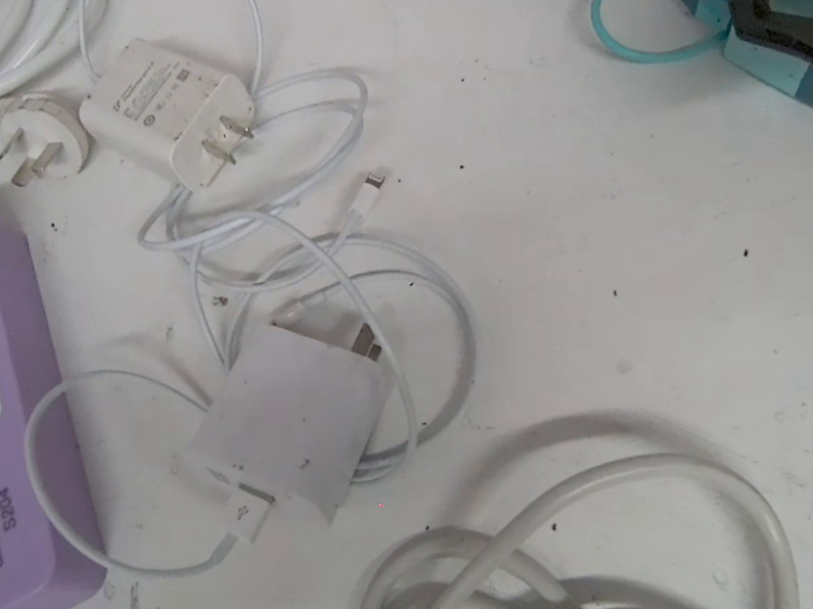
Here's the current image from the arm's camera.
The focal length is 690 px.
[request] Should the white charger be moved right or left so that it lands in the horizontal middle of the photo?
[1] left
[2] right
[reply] 2
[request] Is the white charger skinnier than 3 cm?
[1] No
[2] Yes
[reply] 1
